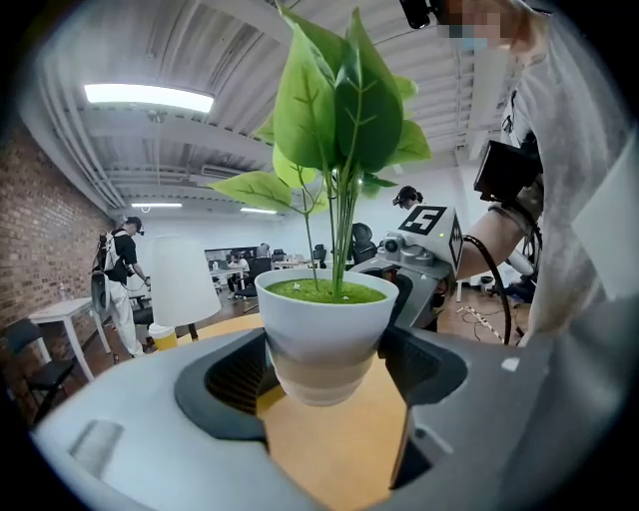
How far is pixel (192, 252) from me, looking through this camera?
(A) 0.26 m
(B) 0.48 m
Answer: A
Next: depth of pixel (316, 243) minus depth of pixel (207, 279).
(A) 3.02 m
(B) 4.70 m
Answer: B
pixel (197, 207) further than 2 m from cam
(A) Yes
(B) No
Answer: A
